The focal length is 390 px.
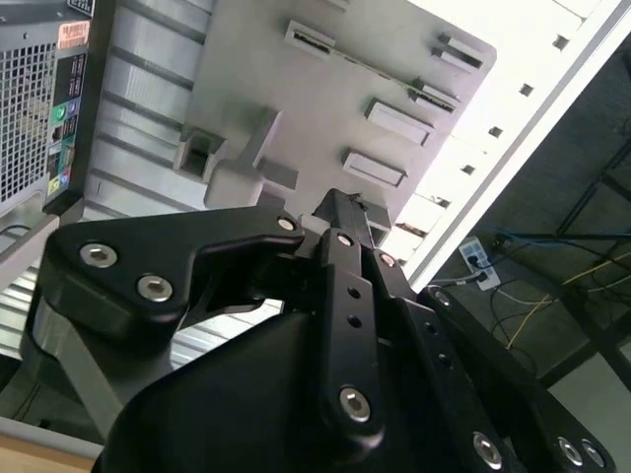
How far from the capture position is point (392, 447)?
0.222 feet

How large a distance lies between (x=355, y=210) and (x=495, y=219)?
1264 mm

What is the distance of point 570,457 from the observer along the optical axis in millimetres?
78

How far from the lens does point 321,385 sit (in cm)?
6.5

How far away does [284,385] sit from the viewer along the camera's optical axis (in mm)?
70

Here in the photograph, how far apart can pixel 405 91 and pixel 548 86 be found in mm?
120

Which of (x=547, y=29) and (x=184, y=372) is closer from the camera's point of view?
(x=184, y=372)

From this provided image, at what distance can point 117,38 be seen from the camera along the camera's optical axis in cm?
31.5

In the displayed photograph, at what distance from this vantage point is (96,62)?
0.307m

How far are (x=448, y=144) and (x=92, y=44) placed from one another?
1.002 feet

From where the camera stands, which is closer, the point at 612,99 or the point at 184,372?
the point at 184,372

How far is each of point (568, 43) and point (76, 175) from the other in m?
0.436

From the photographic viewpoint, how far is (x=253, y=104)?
13.06 inches

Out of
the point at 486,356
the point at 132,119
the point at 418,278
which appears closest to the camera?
the point at 486,356

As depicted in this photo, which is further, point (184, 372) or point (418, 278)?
point (418, 278)

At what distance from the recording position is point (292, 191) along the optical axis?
33.1 cm

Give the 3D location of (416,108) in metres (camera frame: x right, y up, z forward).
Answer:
(0.086, 0.105, 0.326)

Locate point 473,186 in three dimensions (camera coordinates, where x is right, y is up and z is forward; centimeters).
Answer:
(15.3, 4.5, 37.1)

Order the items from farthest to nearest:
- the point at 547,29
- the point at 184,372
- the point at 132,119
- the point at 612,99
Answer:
the point at 612,99 > the point at 132,119 > the point at 547,29 > the point at 184,372

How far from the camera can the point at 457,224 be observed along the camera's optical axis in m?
0.394

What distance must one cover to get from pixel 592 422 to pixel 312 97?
5.739ft

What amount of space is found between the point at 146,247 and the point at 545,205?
140.3cm

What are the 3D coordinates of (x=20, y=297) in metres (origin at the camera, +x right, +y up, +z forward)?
(-0.350, -0.075, 0.460)
